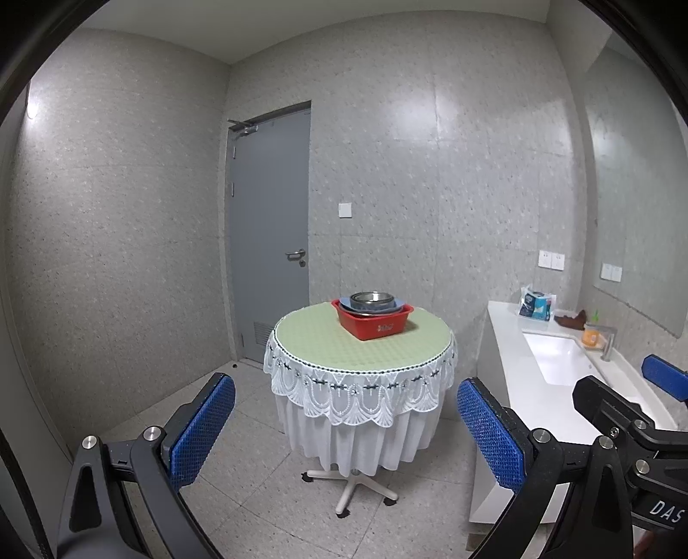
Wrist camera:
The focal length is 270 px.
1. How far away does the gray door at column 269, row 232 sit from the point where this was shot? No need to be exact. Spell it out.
two hundred eight centimetres
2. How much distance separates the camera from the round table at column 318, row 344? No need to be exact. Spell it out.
eighty-one centimetres
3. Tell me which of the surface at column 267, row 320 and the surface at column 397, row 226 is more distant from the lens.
the surface at column 267, row 320
